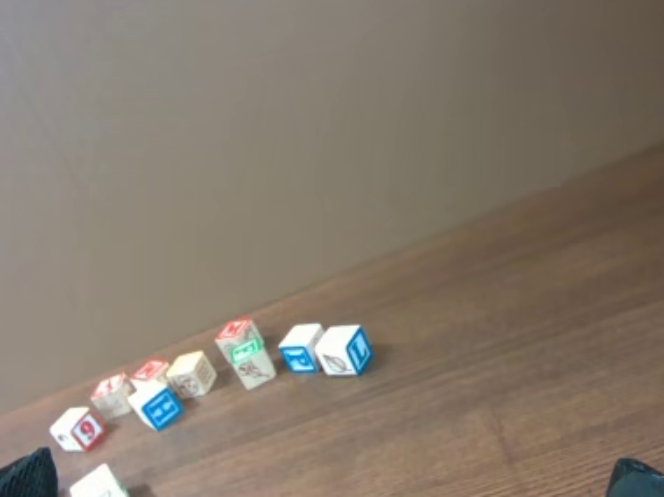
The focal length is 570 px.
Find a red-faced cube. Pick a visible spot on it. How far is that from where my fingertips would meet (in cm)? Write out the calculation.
Where the fingertips would meet: pixel (329, 485), depth ≈ 9.5 cm
Red-faced cube: pixel (77, 429), depth ≈ 52.3 cm
Ahead = object depth − fingertip depth = 52.3 − 9.5 = 42.8 cm
Right of the fingertips ≈ -23.4 cm
Down from the fingertips ≈ 10.7 cm
Straight-line distance = √(ahead² + right² + down²) = √(42.8² + (-23.4)² + 10.7²) = 49.9 cm
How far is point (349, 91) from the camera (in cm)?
56.4
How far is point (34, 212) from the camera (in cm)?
59.0
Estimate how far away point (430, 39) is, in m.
0.55
